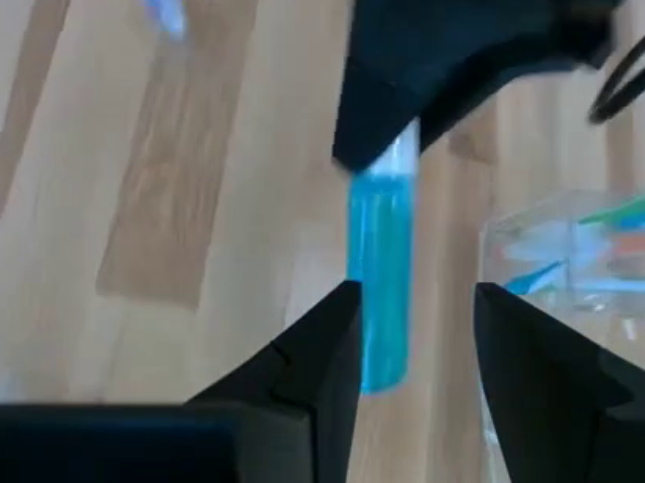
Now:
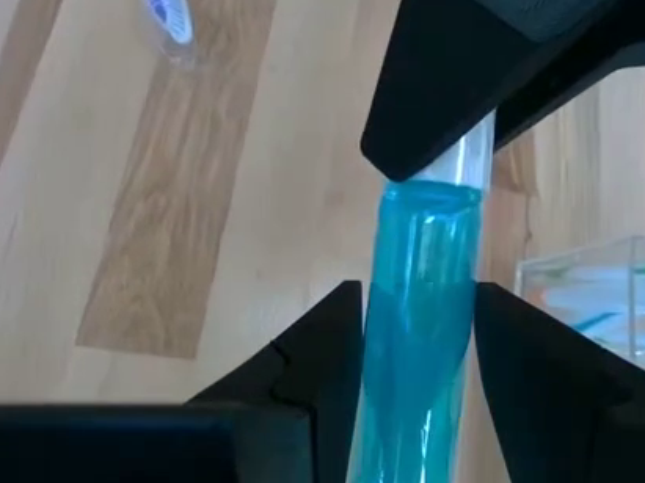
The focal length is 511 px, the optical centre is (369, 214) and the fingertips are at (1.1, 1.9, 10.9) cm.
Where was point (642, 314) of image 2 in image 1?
[585, 261]
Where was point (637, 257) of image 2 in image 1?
[575, 211]
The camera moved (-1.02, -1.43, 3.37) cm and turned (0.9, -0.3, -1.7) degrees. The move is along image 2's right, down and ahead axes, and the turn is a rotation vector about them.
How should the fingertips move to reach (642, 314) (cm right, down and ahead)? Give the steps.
In image 1: (585, 261)
Lens distortion: small
Corrected for the turn = (585, 261) rotated by (-0.9, 0.3, 1.7) degrees = (587, 276)
Shift in x = 587 − 642 = -55 px
Pixels from centre = 587 − 369 = 218 px
Depth = (focal length × move right − pixels from centre × move ahead) / shift = (511 × (-1.02) − 218 × 3.37) / (-55) = (-521.22 − 734.66) / (-55) = -1255.88 / (-55) = 22.8 cm
Right of the camera = (x − centre x) × depth / focal length = (642 − 369) × 22.8 / 511 = 12.2 cm
Down from the camera = (y − centre y) × depth / focal length = (314 − 214) × 22.8 / 511 = 4.5 cm
Offset = (right, down, depth) − fingertips = (12.2, 4.5, 22.8) − (1.1, 1.9, 10.9) = (11.1, 2.6, 11.9) cm
Would closing now pinch that exact spot? no
